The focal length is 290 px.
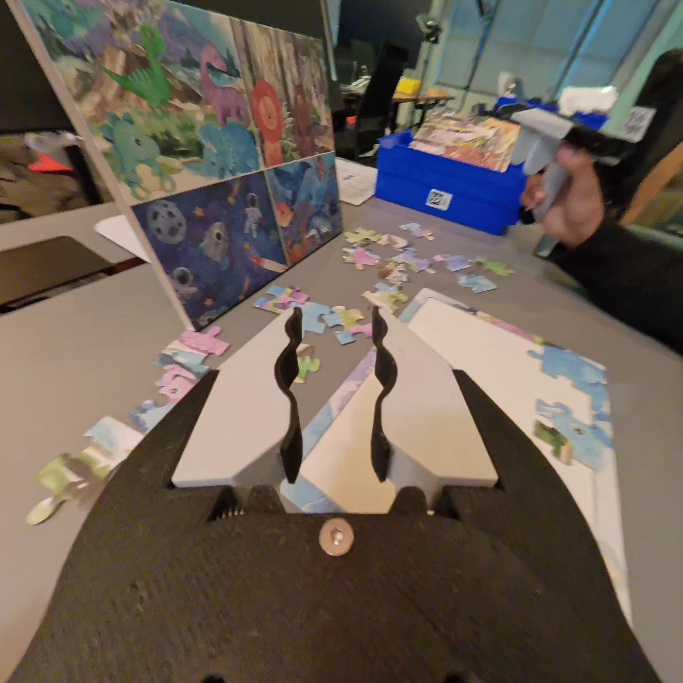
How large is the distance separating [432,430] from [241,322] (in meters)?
0.252

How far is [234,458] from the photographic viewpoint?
0.219ft

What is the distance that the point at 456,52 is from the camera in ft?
15.323

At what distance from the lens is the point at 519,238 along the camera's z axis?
56.2 centimetres

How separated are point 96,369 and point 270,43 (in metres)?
0.339

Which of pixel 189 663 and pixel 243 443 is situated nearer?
pixel 189 663

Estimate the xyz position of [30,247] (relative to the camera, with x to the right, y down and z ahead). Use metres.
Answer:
(-0.351, -0.106, 0.323)

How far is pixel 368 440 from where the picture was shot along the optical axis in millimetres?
218

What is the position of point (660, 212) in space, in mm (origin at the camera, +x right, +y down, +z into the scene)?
(3606, -1453, 3237)

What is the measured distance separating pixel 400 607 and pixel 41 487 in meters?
0.228

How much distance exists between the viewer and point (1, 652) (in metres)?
0.124

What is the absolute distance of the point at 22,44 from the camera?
0.166 m

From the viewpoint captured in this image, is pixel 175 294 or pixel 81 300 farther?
pixel 81 300

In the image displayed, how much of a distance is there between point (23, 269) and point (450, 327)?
1.507 ft

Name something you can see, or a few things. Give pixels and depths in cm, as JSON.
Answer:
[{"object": "white puzzle tray", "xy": [480, 362], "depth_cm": 29.5}, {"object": "picture box", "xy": [207, 148], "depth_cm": 24.3}, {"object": "blue bin", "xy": [443, 185], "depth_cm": 53.9}]

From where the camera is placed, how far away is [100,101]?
0.583ft

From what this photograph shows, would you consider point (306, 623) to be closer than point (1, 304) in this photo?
Yes

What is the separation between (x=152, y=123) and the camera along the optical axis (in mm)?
205
